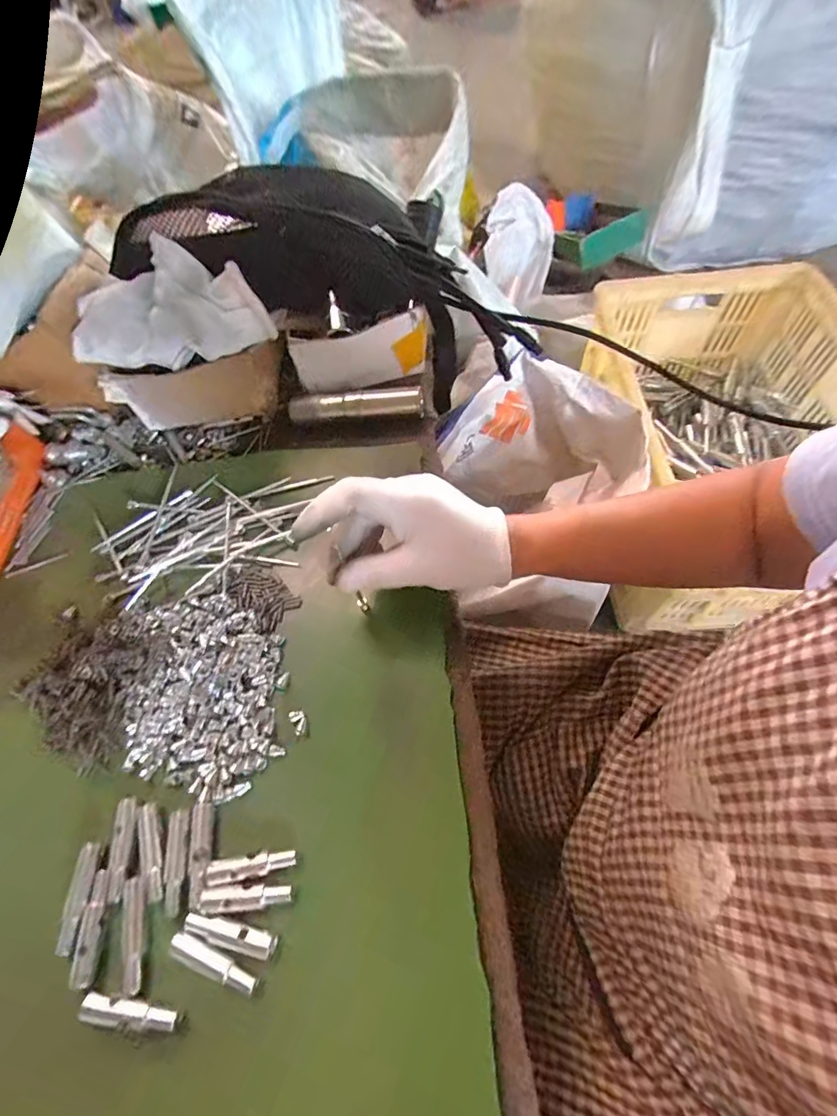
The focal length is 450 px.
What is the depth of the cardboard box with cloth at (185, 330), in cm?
41.2
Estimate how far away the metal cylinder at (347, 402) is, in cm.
42.1
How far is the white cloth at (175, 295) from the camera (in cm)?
38.0
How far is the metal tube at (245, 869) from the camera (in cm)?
25.9
